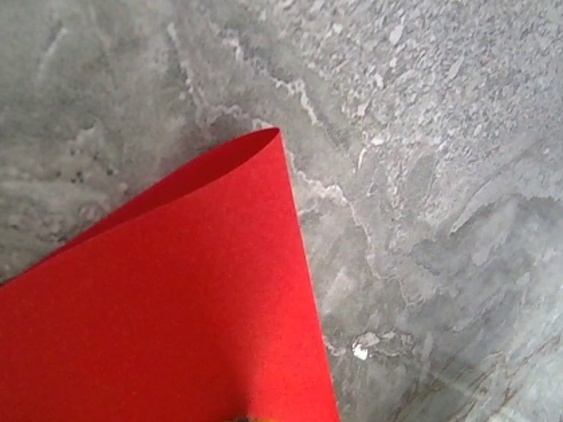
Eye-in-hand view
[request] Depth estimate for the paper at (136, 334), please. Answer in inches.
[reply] 2.6 inches.
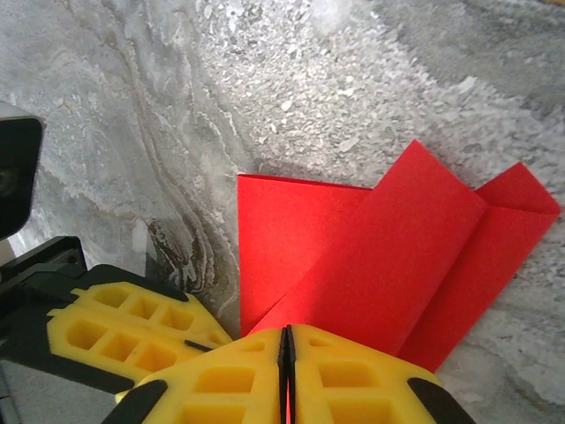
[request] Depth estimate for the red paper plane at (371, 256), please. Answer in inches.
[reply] 3.2 inches.
